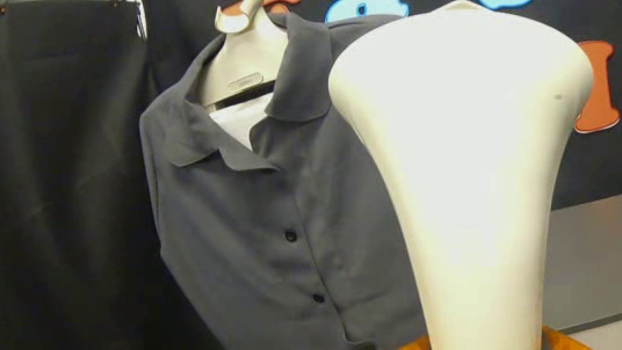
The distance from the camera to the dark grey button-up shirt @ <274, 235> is 49 cm.
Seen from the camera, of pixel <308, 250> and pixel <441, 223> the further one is pixel <308, 250>.
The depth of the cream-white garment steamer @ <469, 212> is 10 cm.
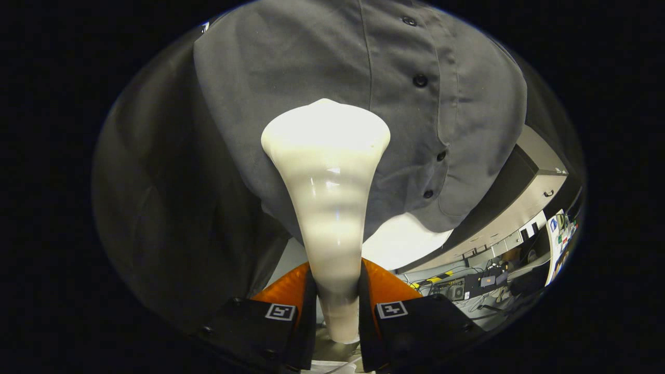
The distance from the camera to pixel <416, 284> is 96 cm.
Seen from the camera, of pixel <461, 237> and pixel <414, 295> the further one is pixel <461, 237>.
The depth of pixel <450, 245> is 48 cm.
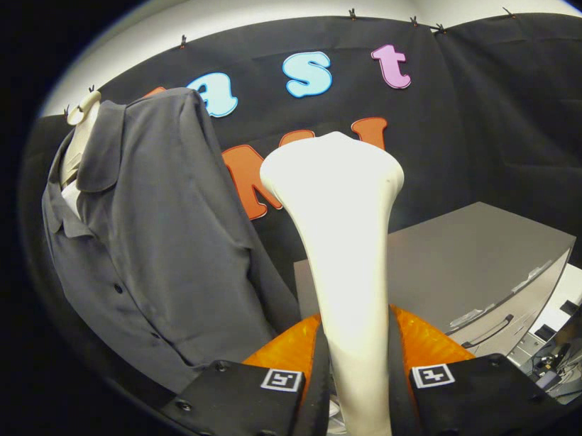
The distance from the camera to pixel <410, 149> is 93 cm.
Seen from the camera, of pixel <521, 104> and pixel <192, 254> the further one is pixel <521, 104>.
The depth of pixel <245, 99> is 75 cm.
